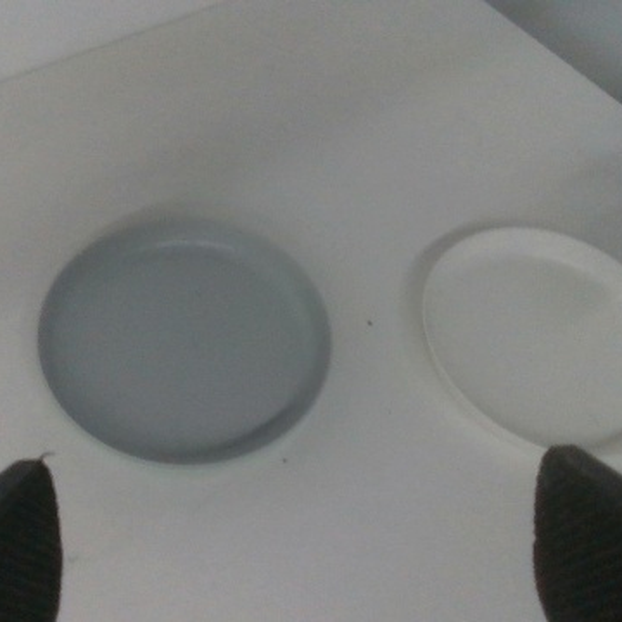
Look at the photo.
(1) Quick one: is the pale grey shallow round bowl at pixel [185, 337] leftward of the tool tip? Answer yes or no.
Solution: yes
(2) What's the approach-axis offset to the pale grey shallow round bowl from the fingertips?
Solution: approximately 39.1 cm
